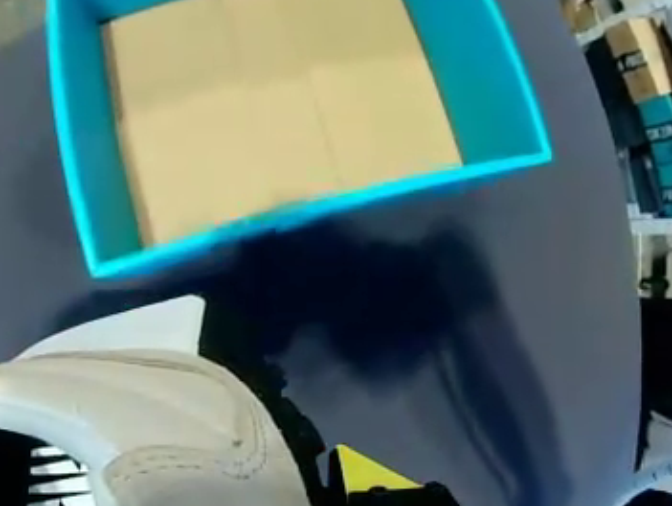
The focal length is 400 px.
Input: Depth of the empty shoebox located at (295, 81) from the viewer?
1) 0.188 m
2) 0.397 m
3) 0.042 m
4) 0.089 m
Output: 2)
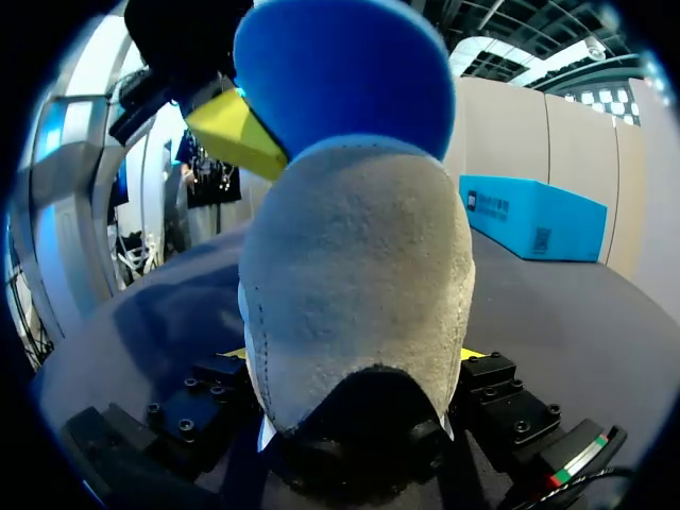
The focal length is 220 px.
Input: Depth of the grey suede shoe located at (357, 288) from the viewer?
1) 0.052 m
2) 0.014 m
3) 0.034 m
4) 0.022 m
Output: 1)
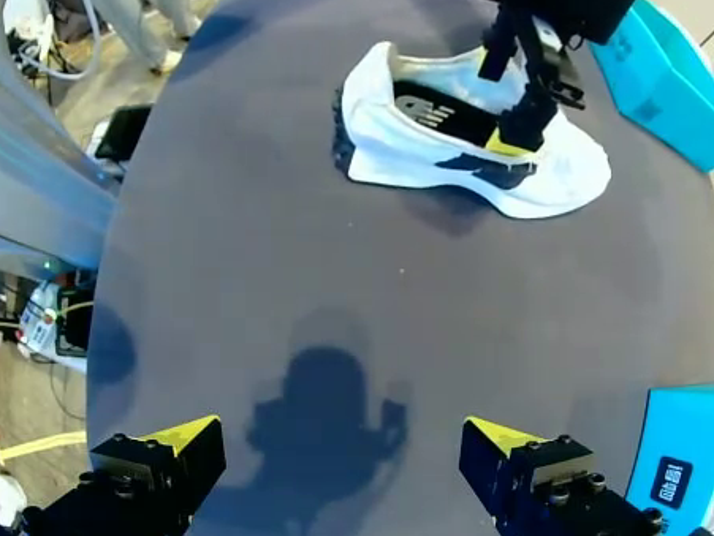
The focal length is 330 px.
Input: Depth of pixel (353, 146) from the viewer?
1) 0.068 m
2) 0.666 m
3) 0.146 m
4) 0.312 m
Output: 4)
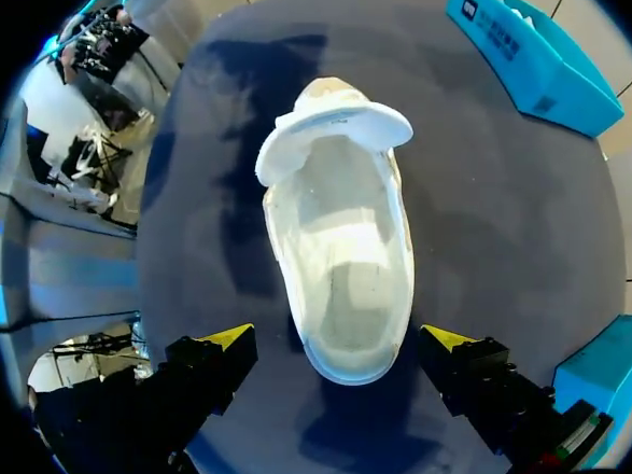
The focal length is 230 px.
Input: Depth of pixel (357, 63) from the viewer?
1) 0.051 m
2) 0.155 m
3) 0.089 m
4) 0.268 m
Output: 4)
